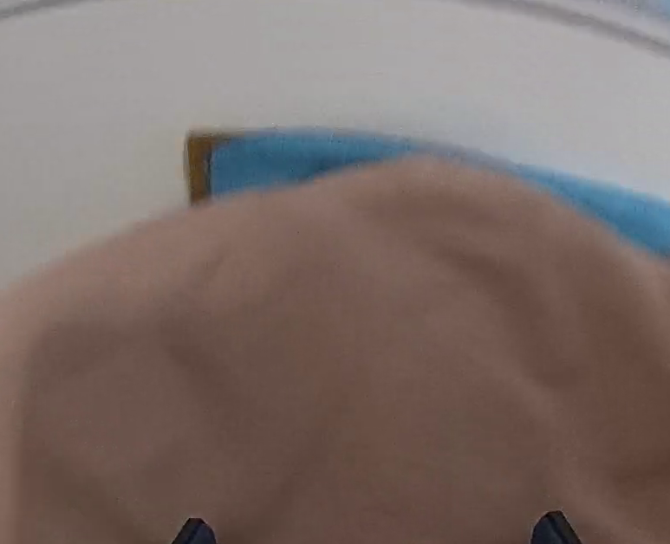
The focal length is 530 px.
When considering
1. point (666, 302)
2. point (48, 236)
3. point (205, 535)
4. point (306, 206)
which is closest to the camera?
point (205, 535)

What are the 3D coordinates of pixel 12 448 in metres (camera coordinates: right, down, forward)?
(-0.100, 0.048, 0.135)

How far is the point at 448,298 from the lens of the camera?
6.58 inches

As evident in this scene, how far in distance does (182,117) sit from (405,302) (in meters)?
0.205

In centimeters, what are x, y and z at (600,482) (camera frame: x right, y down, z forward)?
(6.9, 5.3, 11.8)

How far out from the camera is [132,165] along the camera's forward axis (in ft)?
1.065

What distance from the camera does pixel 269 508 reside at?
0.119 meters

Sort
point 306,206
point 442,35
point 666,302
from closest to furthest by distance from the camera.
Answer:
point 666,302
point 306,206
point 442,35

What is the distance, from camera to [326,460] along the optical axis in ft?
0.419

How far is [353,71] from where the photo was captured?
273 mm

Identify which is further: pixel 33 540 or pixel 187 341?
pixel 187 341

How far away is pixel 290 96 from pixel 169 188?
0.326ft

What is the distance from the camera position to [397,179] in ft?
0.720

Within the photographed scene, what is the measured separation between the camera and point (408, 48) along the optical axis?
26.0cm

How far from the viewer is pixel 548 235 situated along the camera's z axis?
0.604 feet

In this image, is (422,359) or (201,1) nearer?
(422,359)

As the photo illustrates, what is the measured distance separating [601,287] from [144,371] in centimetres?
14.9

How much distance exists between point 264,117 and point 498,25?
0.136m

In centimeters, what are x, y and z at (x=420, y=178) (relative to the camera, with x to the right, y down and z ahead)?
(3.5, -4.0, 21.9)

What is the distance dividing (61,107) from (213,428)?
273 millimetres

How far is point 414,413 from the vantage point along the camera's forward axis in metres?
0.137

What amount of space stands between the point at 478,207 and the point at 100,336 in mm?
141

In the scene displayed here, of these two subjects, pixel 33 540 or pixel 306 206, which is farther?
pixel 306 206
